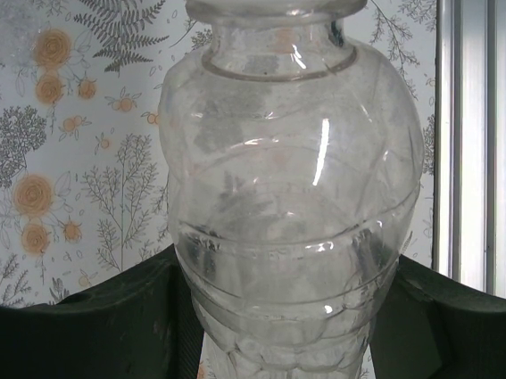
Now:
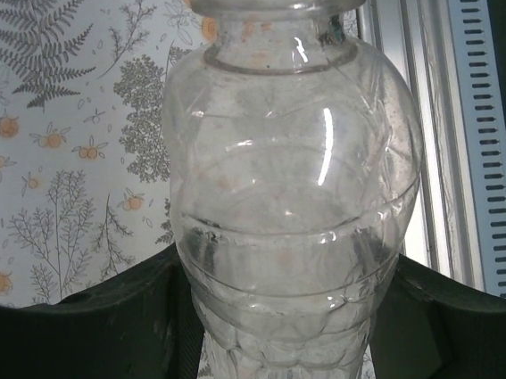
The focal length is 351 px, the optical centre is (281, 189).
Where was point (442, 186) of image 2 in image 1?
out of view
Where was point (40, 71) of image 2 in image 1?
[118, 37]
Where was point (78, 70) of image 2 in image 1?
[153, 38]
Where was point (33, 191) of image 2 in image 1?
[104, 150]
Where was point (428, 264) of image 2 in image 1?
[484, 265]
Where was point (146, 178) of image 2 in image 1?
[208, 148]
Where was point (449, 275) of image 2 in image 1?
[505, 279]
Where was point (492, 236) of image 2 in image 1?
out of view
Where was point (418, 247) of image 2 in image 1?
[474, 246]
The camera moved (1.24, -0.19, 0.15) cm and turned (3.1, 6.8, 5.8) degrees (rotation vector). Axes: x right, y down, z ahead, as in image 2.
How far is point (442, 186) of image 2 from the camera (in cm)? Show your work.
In image 1: out of view, so can't triangulate
Depth ≈ 32.5 cm
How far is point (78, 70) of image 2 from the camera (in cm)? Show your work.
In image 1: (153, 38)
Lens distortion: small
Corrected for the turn = (153, 38) rotated by (-3.1, -6.8, -5.8) degrees = (92, 69)
Shift in x = 92 - 78 = 14 px
Pixels from centre = 92 - 281 = -189 px
Depth = (focal length * move right - pixels from centre * move ahead) / shift = (351 * 1.24 - (-189) * 0.15) / 14 = (435.24 - (-28.35)) / 14 = 463.59 / 14 = 33.1 cm
